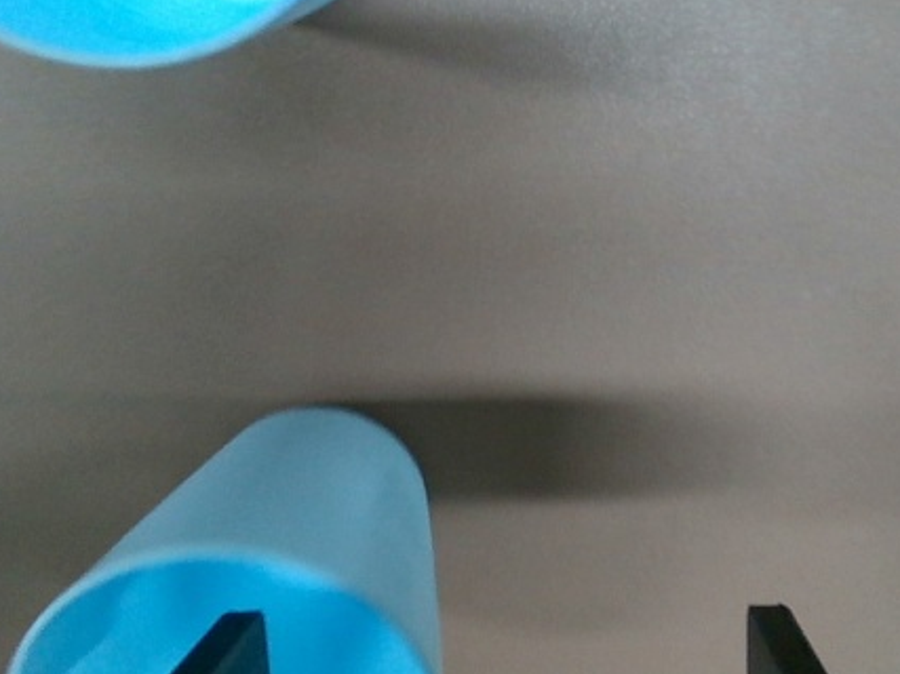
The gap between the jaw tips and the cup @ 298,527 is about 1.8 in.
